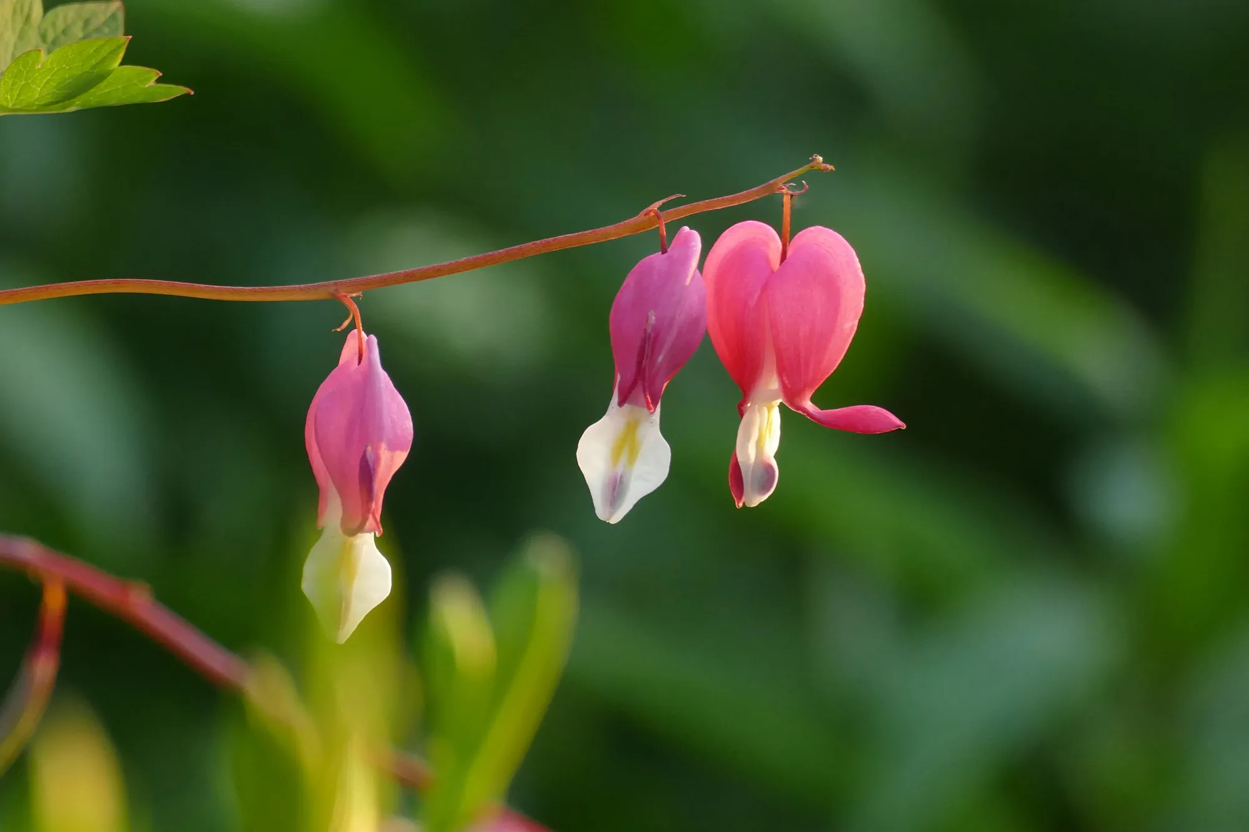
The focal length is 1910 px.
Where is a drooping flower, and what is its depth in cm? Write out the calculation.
Location: (352, 482)
Opposite edges: (340, 642), (362, 335)
Size in pixels = √((362 − 340)² + (642 − 335)²) = 308 px
Real size ≈ 2.7 cm
Depth = focal length × real size ÷ size in pixels = 1910 × 2.7 ÷ 308 = 16.7 cm
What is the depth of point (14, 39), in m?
0.16
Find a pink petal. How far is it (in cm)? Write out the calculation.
Location: (362, 437)
Opposite edges: (352, 335), (362, 530)
Size in pixels = √((362 − 352)² + (530 − 335)²) = 195 px
Real size ≈ 1.7 cm
Depth = focal length × real size ÷ size in pixels = 1910 × 1.7 ÷ 195 = 16.7 cm
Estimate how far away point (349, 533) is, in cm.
16.9
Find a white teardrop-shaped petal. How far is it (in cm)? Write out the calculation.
Location: (345, 578)
Opposite edges: (335, 501), (340, 643)
Size in pixels = √((340 − 335)² + (643 − 501)²) = 142 px
Real size ≈ 1.3 cm
Depth = focal length × real size ÷ size in pixels = 1910 × 1.3 ÷ 142 = 17.5 cm
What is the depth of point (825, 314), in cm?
16.9
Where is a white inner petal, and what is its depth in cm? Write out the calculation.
Location: (762, 430)
Opposite edges: (752, 507), (767, 318)
Size in pixels = √((767 − 752)² + (507 − 318)²) = 190 px
Real size ≈ 1.7 cm
Depth = focal length × real size ÷ size in pixels = 1910 × 1.7 ÷ 190 = 17.1 cm
